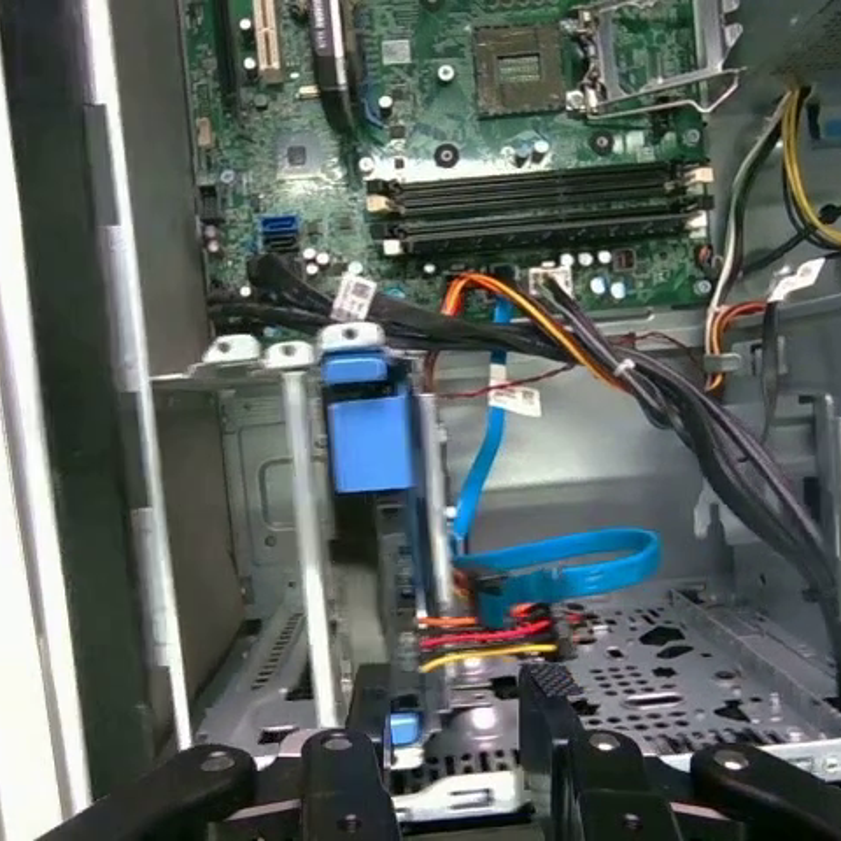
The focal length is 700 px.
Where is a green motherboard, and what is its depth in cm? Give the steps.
Position in the image: (409, 144)
Edge pixels: (197, 155), (705, 155)
Apparent size = 705 − 197 = 508 px
Physical size ≈ 24.4 cm
Depth = focal length × physical size / apparent size = 700 × 24.4 / 508 = 33.6 cm
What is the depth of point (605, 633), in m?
0.323
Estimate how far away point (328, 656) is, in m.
0.205
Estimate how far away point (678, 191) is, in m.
0.329
